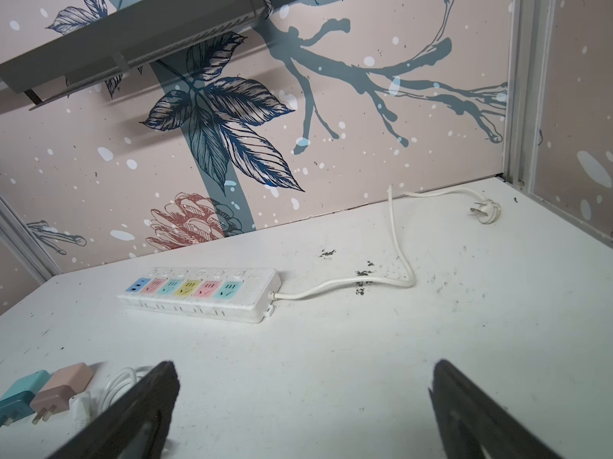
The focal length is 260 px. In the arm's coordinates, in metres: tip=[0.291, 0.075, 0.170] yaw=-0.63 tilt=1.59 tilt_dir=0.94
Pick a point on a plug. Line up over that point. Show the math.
Plug: pixel (13, 408)
Where the gripper would land: below the picture
Gap right in the picture ≈ -0.405 m
Gap up in the picture ≈ 0.135 m
Picture right, in the arm's axes = (cos(yaw), sin(yaw)) = (cos(-0.63), sin(-0.63)) = (0.808, -0.589)
Picture up, in the arm's axes = (-sin(yaw), cos(yaw)) = (0.589, 0.808)
Move = gap right × picture right + gap up × picture up = -0.405 × (0.808, -0.589) + 0.135 × (0.589, 0.808) = (-0.248, 0.348) m
Target = tip + move = (0.291, 0.075) + (-0.248, 0.348) = (0.043, 0.423) m
Distance to move = √((-0.248)² + 0.348²) = 0.427 m
Lined up to begin with (within 0.02 m)? 0.427 ≥ 0.02, so no
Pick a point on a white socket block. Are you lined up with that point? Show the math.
White socket block: pixel (225, 293)
Where the gripper would land: below the picture
Gap right in the picture ≈ -0.148 m
Gap up in the picture ≈ 0.235 m
Picture right, in the arm's axes = (cos(yaw), sin(yaw)) = (cos(-0.63), sin(-0.63)) = (0.808, -0.589)
Picture up, in the arm's axes = (-sin(yaw), cos(yaw)) = (0.589, 0.808)
Move = gap right × picture right + gap up × picture up = -0.148 × (0.808, -0.589) + 0.235 × (0.589, 0.808) = (0.019, 0.277) m
Target = tip + move = (0.291, 0.075) + (0.019, 0.277) = (0.310, 0.352) m
Distance to move = √(0.019² + 0.277²) = 0.278 m
Lined up (within 0.02 m)? 0.278 ≥ 0.02, so no
